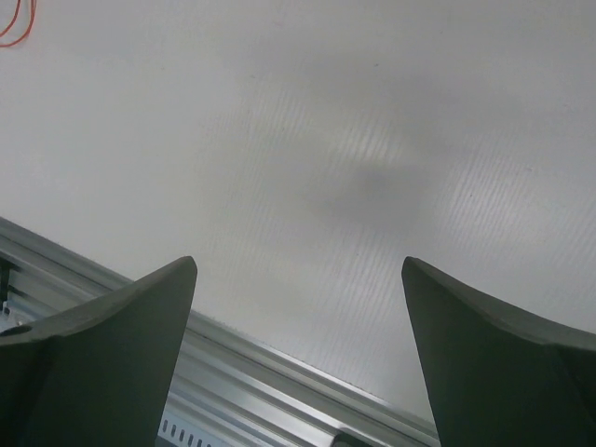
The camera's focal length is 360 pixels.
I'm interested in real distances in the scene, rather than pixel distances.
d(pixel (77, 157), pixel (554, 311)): 0.443 m
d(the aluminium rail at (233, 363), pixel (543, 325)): 0.320 m
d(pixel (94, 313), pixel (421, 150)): 0.245 m
